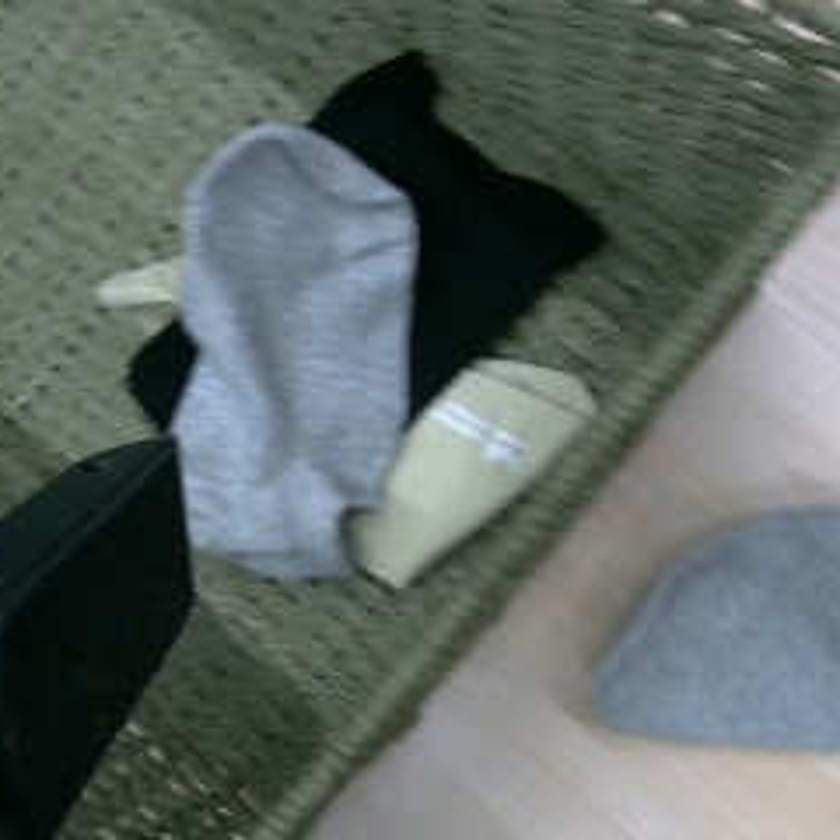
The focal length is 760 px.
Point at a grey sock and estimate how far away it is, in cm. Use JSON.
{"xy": [761, 656], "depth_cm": 24.7}
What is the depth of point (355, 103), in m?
0.272
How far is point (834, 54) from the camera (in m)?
0.152
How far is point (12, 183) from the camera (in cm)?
30.8
